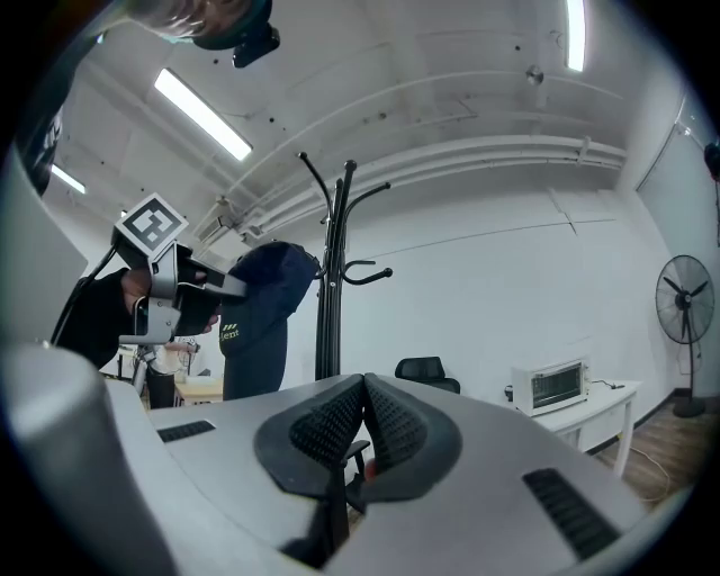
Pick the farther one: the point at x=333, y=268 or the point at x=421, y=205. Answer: the point at x=421, y=205
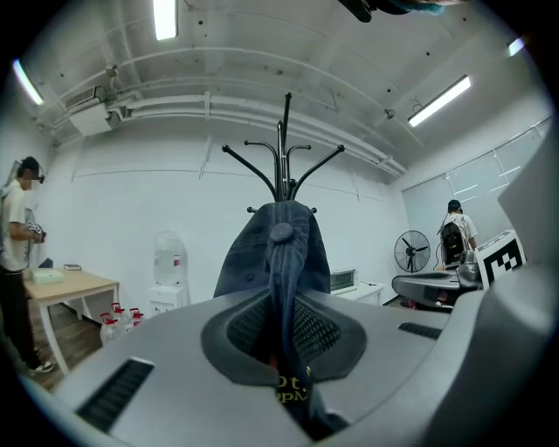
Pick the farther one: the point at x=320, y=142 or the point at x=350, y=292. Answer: the point at x=320, y=142
